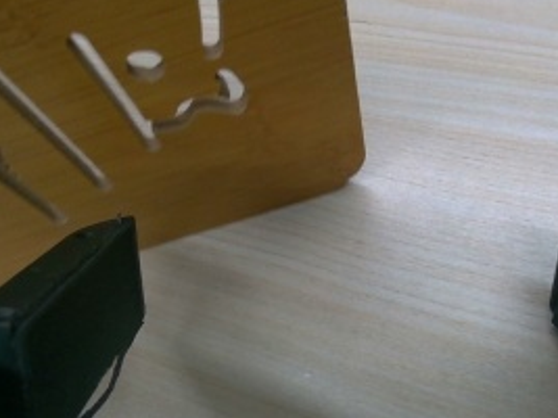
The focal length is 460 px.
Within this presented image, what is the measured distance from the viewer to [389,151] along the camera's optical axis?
125 millimetres

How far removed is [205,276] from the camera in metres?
0.119

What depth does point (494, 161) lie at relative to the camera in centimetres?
11.7

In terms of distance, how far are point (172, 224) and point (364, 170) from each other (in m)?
0.054

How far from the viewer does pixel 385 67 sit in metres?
0.141

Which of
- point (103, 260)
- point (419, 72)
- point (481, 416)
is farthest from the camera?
point (419, 72)

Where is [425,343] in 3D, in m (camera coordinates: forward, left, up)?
(0.099, -0.032, -0.030)

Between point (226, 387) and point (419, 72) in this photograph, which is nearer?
point (226, 387)

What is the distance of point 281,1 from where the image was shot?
79 millimetres

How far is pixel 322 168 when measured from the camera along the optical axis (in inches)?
4.54

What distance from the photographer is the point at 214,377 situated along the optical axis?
106 millimetres

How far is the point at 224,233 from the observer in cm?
12.4

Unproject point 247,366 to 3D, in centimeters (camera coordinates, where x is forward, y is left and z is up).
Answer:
(10.6, 0.7, -3.6)

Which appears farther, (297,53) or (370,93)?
(370,93)

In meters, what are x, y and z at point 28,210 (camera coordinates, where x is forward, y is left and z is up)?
(0.087, 0.047, 0.000)

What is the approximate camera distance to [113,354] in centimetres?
7.2

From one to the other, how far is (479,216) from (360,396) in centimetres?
5.2

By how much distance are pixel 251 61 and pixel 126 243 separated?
0.125 feet

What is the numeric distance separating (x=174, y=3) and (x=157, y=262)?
2.96 inches

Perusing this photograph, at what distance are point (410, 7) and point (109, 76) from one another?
11.8cm

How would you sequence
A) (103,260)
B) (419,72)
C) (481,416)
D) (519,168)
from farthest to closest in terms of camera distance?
(419,72) → (519,168) → (481,416) → (103,260)

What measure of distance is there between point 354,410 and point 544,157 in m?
0.079

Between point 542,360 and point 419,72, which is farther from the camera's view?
point 419,72
